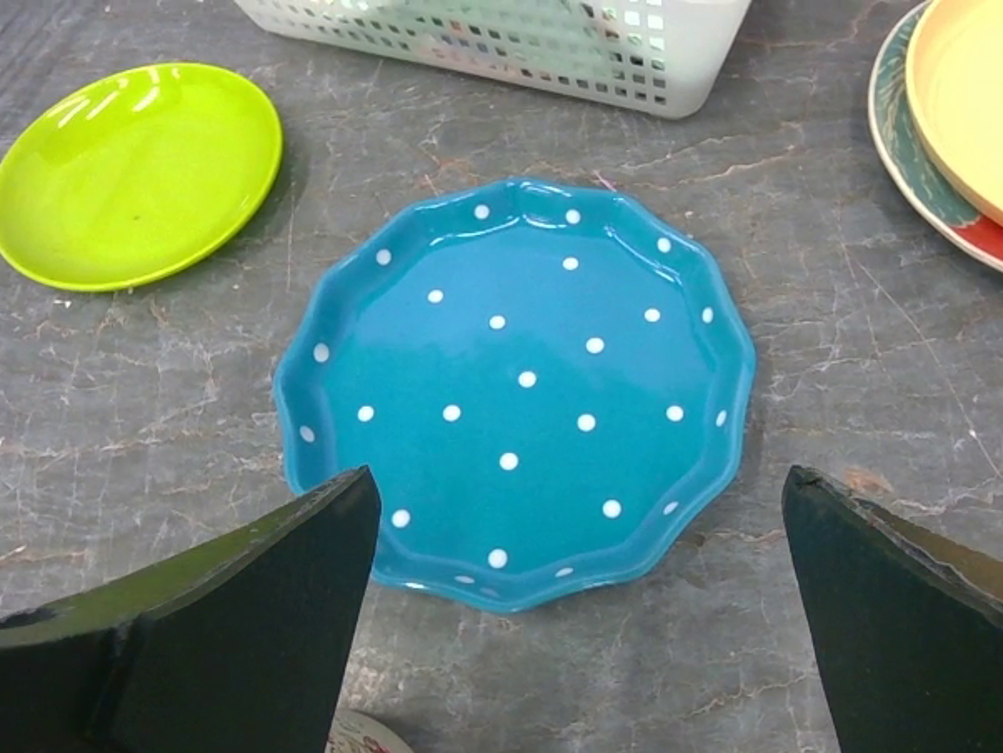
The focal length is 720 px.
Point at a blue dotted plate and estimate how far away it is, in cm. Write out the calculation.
Position in the image: (518, 365)
Edges: (285, 458), (746, 329)
Span in the image = sqrt((746 - 285)**2 + (458 - 329)**2) = 479 px
Real span ~ 19.2 cm
Depth = focal length * real span / span in the image = 720 * 19.2 / 479 = 28.9 cm
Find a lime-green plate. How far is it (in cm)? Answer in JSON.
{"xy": [135, 175], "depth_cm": 38.0}
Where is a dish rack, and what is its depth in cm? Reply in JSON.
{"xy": [632, 54], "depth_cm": 32.9}
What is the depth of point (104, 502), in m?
0.307
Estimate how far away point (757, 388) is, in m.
0.312
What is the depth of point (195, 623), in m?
0.080
